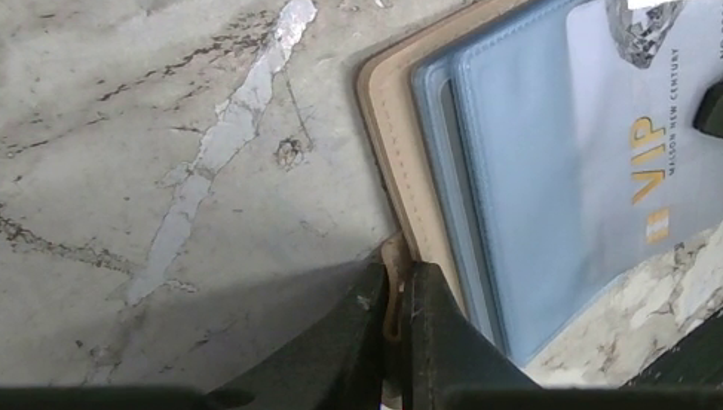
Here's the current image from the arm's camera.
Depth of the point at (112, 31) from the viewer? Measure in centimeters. 10.3
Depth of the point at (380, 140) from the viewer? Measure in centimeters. 13.4
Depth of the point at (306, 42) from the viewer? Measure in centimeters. 12.1
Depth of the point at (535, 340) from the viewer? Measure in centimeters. 17.3
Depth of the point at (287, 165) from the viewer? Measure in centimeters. 12.8
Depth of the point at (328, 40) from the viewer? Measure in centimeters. 12.3
